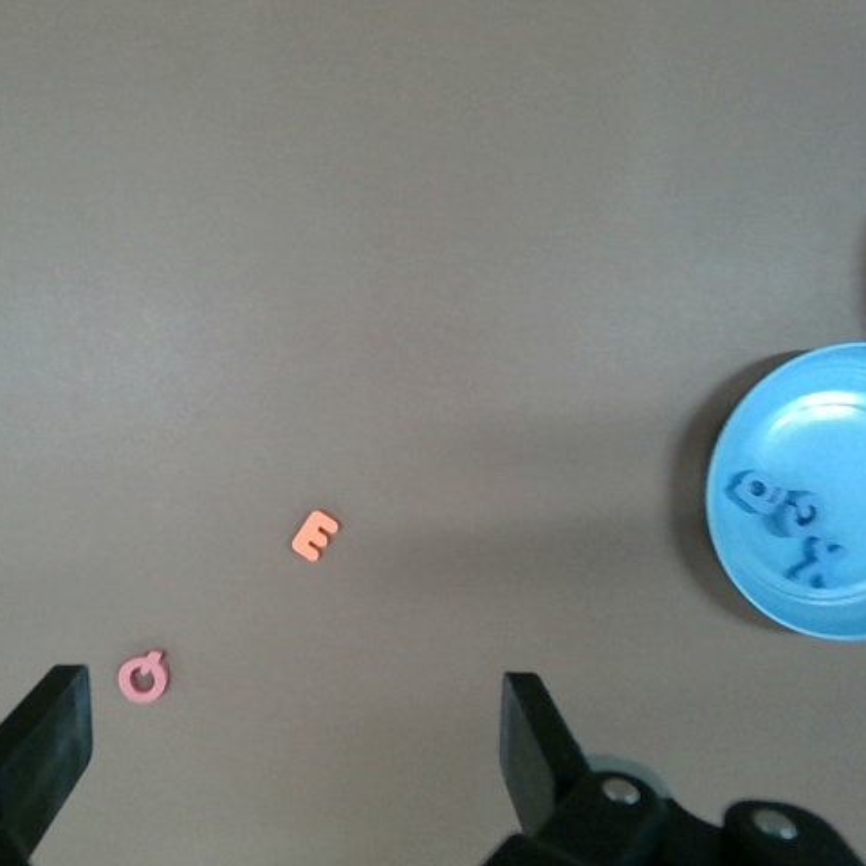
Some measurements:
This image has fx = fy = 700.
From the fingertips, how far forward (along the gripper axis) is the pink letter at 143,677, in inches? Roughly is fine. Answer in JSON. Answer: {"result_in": 12}
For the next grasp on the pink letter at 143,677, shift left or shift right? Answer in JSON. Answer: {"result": "left"}
